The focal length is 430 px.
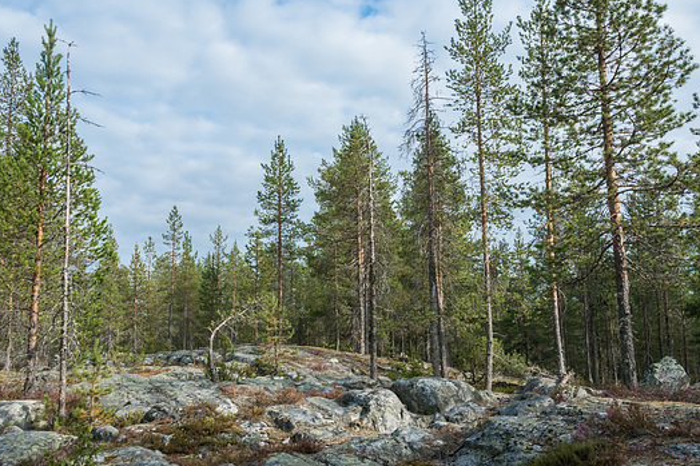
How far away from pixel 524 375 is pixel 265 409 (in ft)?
66.9

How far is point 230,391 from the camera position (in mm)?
16574

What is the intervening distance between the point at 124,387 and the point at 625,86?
21.0 metres

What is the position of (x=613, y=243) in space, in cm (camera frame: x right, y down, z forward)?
(862, 34, 1384)

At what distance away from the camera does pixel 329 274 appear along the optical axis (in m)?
34.6

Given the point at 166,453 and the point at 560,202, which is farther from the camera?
the point at 560,202

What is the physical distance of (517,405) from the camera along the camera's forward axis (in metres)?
12.4

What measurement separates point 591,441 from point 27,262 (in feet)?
58.3

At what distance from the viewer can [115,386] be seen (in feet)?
55.9

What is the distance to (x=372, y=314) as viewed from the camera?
69.6 ft

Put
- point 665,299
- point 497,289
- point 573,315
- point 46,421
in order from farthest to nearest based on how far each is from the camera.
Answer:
point 573,315 > point 665,299 > point 497,289 > point 46,421

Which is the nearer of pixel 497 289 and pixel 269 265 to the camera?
pixel 497 289

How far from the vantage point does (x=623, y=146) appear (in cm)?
1362

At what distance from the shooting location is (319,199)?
111 feet

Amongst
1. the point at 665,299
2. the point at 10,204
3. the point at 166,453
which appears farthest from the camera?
the point at 665,299

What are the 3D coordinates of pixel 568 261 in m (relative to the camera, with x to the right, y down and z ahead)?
(7.73, 0.98, 15.05)

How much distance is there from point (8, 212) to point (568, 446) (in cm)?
1897

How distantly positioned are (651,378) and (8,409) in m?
21.0

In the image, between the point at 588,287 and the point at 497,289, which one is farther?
the point at 588,287

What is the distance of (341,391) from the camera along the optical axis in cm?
1846

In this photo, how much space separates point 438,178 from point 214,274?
31.0m

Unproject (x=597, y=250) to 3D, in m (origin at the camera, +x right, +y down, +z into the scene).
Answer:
(8.47, 0.59, 14.50)

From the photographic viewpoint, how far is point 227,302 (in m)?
52.8
